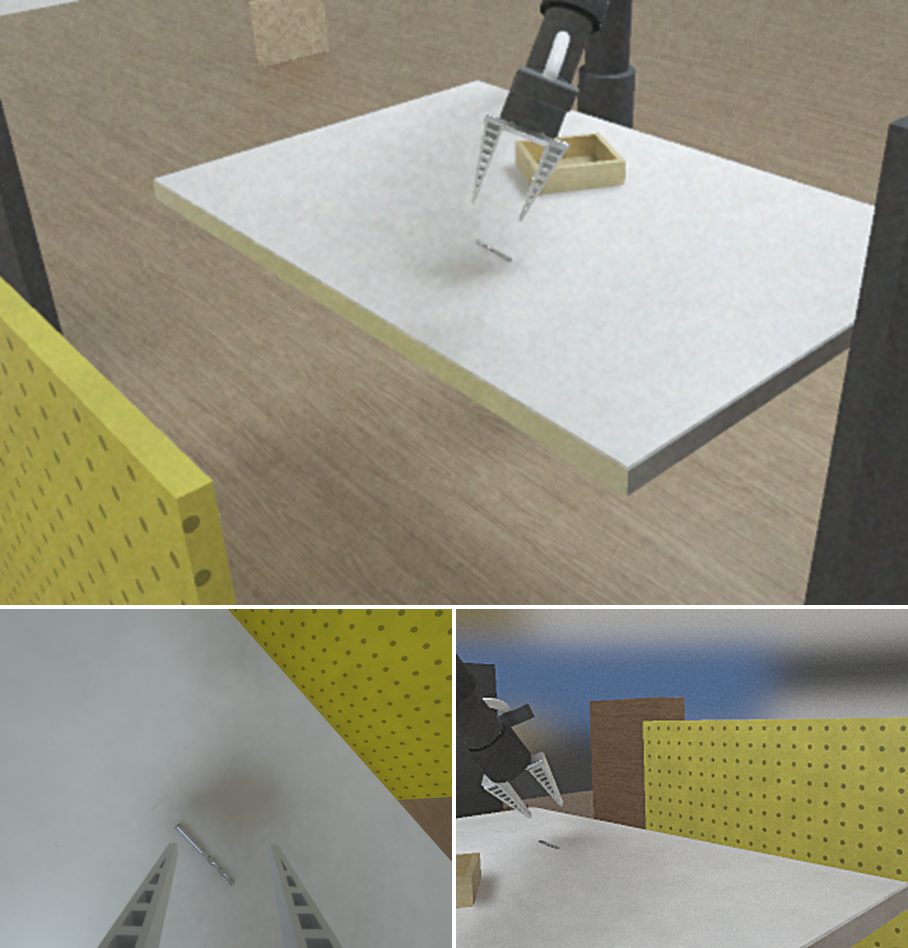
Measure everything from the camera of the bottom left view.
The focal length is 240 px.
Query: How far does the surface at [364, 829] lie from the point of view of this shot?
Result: approximately 23.9cm
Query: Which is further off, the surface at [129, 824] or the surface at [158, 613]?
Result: the surface at [158, 613]
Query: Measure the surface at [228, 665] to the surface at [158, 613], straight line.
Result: approximately 6.6cm
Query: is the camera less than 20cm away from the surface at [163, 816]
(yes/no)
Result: yes
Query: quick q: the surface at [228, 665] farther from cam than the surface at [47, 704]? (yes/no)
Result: yes
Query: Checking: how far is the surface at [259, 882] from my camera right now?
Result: approximately 19.2cm
